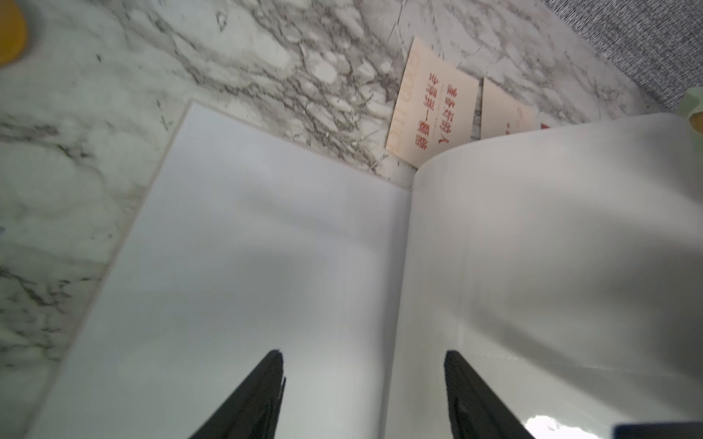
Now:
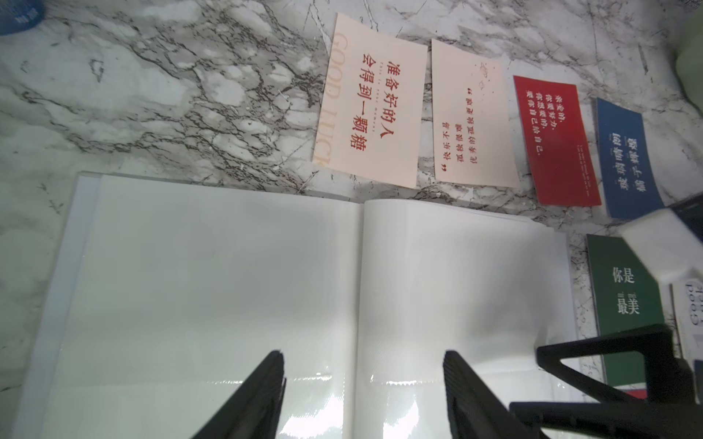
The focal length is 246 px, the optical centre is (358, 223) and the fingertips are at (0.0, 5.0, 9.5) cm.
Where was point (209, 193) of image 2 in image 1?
[294, 150]
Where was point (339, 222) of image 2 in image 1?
[397, 207]
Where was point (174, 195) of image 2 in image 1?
[264, 142]
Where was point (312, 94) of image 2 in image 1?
[389, 92]
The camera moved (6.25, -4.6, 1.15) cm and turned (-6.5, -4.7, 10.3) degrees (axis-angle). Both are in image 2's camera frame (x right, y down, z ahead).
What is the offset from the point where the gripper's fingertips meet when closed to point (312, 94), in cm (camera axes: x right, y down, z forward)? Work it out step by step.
In image 1: (389, 92)
Lens distortion: small
With the camera's turn undone = (389, 92) rotated by (6.5, 4.7, -10.3) degrees = (384, 46)
Disparity in x = 384 − 312 = 72 px
Pixels from centre = 384 − 358 = 26 px
Depth = (focal length × move right − pixels from centre × move ahead) / disparity = (246 × 6.25 − 26 × 1.15) / 72 = (1537.5 − 29.9) / 72 = 1507.6 / 72 = 20.9 cm
Right of the camera ≈ -4.0 cm
Down from the camera ≈ -10.4 cm
Offset = (right, down, depth) − fingertips = (-4.0, -10.4, 20.9) − (0.0, 5.0, 9.5) = (-4.0, -15.4, 11.4) cm
Is that point where the fingertips would close? no
